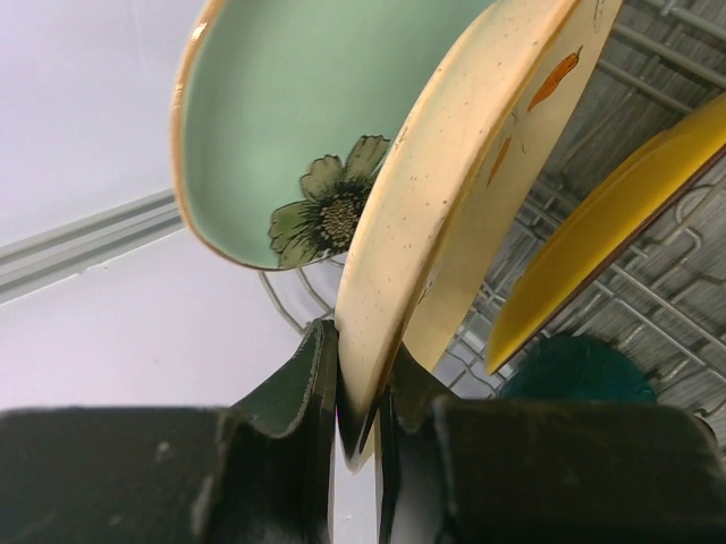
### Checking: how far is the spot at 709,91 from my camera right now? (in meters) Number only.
0.196

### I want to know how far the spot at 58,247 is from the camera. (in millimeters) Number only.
369

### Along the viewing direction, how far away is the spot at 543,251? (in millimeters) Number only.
155

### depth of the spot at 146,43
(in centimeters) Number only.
32.8

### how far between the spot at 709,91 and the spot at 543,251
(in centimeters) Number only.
12.3

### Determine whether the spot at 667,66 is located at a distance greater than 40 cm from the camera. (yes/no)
no

